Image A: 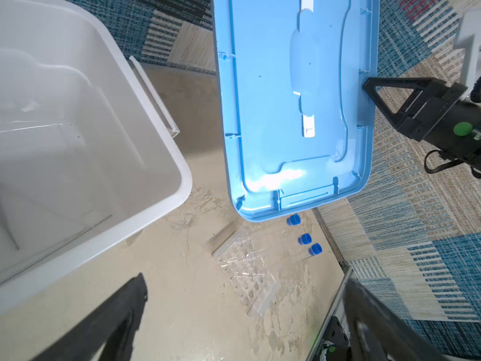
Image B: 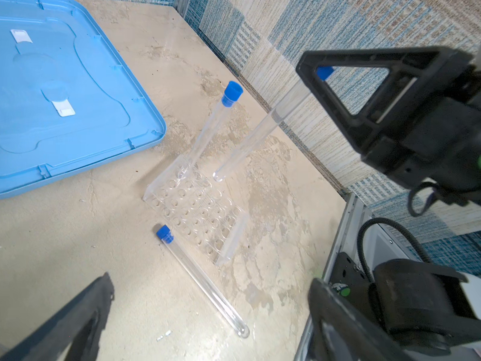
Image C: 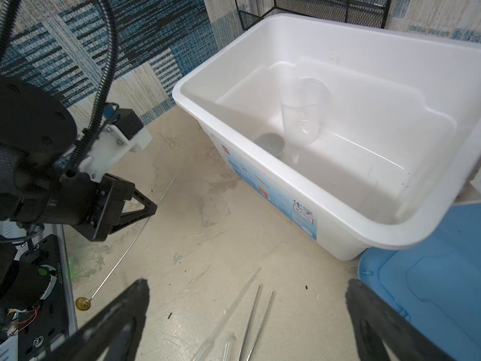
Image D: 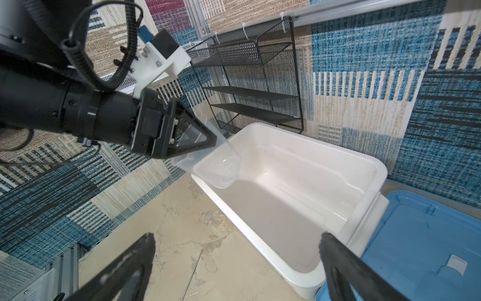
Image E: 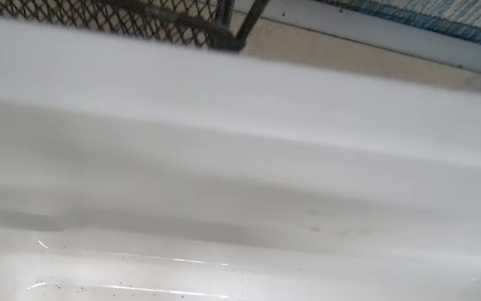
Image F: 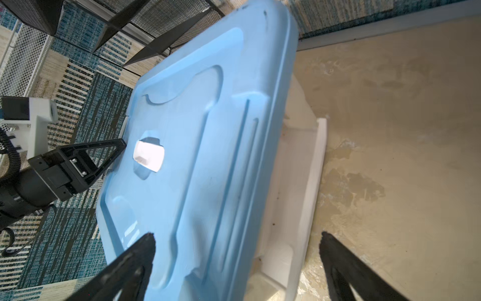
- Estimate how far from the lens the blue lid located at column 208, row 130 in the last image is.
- Approx. 125 mm.
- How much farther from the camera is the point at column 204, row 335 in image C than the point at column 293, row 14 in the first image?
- 50 mm.
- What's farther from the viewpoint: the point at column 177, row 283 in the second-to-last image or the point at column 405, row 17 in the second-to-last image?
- The point at column 405, row 17 in the second-to-last image.
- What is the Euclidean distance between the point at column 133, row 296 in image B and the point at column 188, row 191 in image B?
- Approx. 143 mm.
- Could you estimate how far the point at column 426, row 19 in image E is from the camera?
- Approx. 347 mm.
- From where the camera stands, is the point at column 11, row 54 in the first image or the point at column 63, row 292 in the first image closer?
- The point at column 11, row 54 in the first image.
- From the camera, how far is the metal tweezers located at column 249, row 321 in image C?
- Approx. 274 mm.
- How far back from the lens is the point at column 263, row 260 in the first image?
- Approx. 472 mm.
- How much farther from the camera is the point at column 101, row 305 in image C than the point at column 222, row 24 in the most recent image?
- 206 mm.
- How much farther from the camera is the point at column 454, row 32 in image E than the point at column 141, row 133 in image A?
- 119 mm.
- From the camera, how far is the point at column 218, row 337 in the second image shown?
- Approx. 240 mm.
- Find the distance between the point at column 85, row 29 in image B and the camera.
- Approx. 327 mm.
